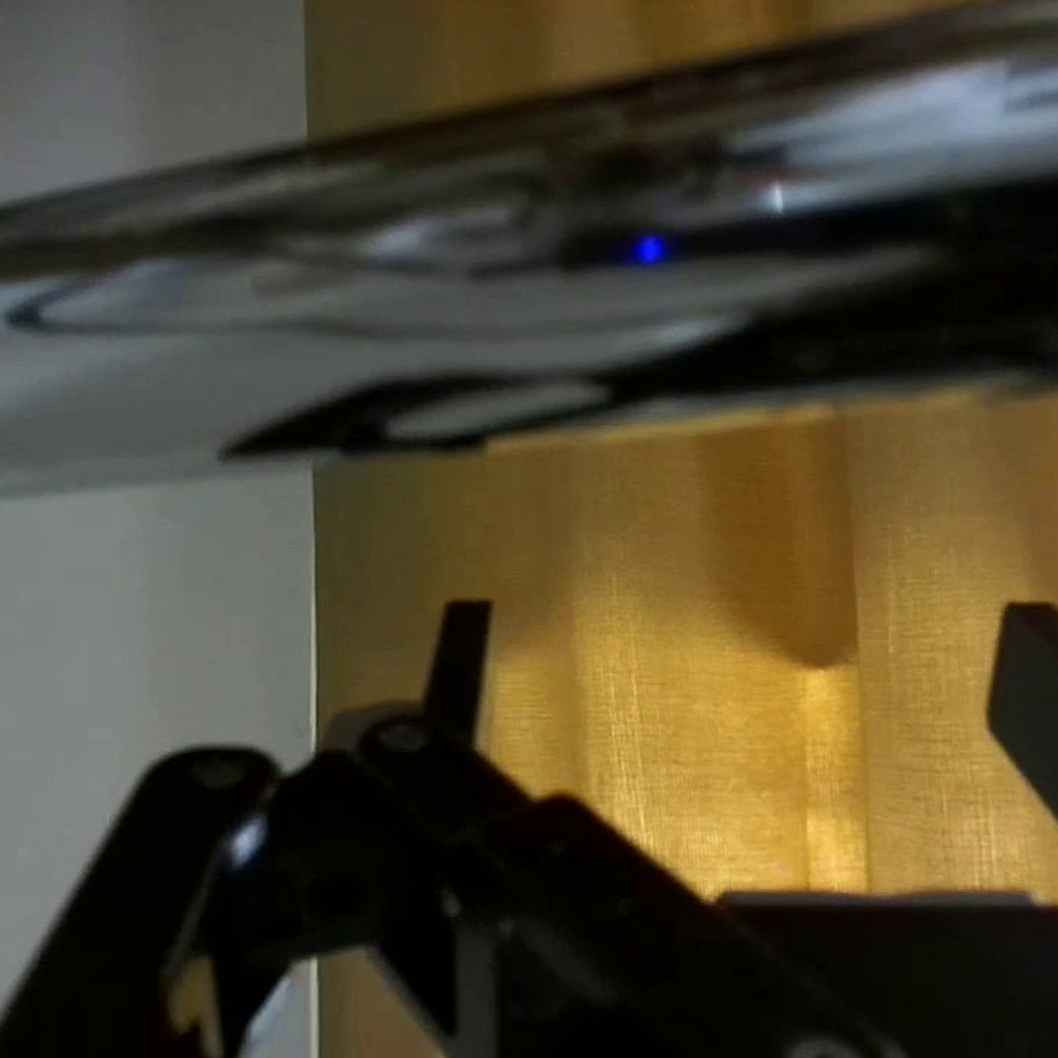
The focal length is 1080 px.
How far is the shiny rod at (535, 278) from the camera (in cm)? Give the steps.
Physical span ≈ 2.3 cm
Edges: (518, 107), (551, 426)
Span in pixels = √((551 − 518)² + (426 − 107)²) = 321 px
Distance = focal length × physical span ÷ span in pixels = 1080 × 2.3 ÷ 321 = 7.7 cm
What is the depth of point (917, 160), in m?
0.068
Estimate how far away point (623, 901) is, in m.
0.087
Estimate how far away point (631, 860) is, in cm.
9.2
